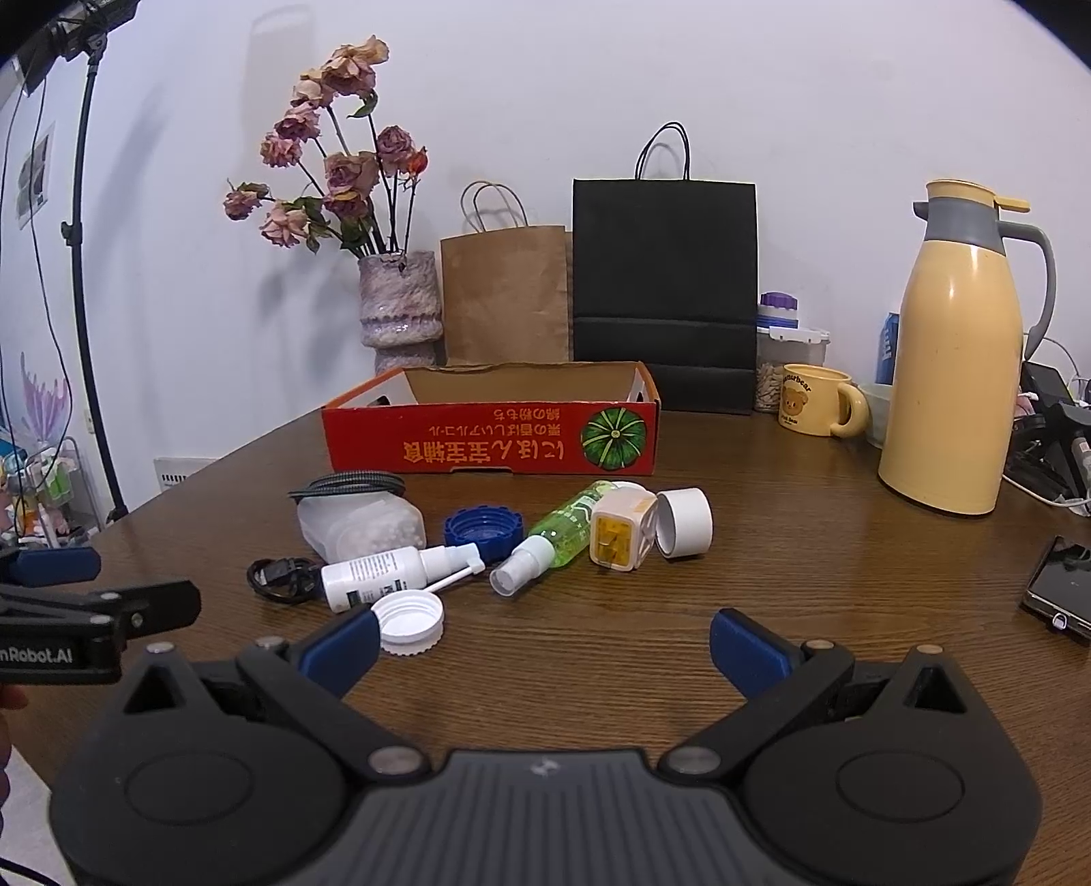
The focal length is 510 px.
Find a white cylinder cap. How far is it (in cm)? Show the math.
Pixel: (683, 518)
Opposite edges: (680, 489), (687, 555)
Apparent span = sqrt((687 - 680)**2 + (555 - 489)**2) = 66 px
Actual span ~ 4.3 cm
Distance = focal length * actual span / apparent span = 510 * 4.3 / 66 = 33.2 cm
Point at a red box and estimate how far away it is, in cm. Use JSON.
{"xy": [509, 416], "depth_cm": 45.5}
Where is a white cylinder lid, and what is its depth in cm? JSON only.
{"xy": [410, 617], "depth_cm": 25.8}
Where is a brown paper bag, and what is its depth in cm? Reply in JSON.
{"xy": [505, 281], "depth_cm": 72.5}
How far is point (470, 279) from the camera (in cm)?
74.4
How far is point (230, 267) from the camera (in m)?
0.866
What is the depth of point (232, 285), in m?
0.880
